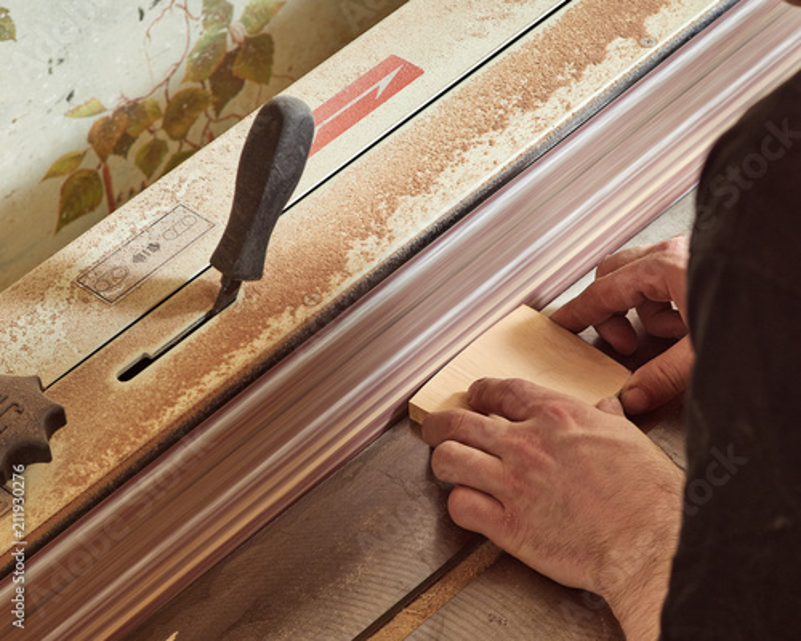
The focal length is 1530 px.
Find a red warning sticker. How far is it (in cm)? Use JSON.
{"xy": [361, 98], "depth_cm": 101.3}
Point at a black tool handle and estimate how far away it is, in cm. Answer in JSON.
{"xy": [265, 185], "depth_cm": 83.8}
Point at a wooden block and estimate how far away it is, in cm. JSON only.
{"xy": [523, 361], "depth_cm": 90.3}
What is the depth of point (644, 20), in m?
1.04
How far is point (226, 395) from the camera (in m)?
0.88
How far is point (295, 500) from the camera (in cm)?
86.1
